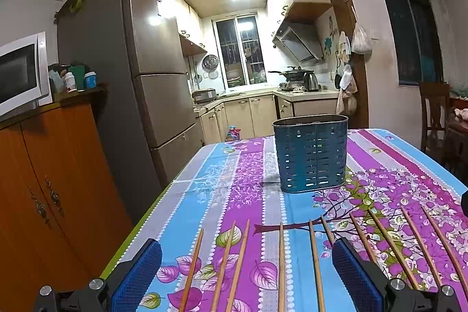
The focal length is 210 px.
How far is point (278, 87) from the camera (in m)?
2.972
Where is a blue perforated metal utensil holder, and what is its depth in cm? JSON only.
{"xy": [311, 145], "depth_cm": 38.2}
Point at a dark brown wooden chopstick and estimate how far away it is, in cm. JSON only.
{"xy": [410, 222], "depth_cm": 27.0}
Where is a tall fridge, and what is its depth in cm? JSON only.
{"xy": [120, 32], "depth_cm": 66.7}
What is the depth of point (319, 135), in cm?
37.2
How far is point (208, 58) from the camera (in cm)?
312.9
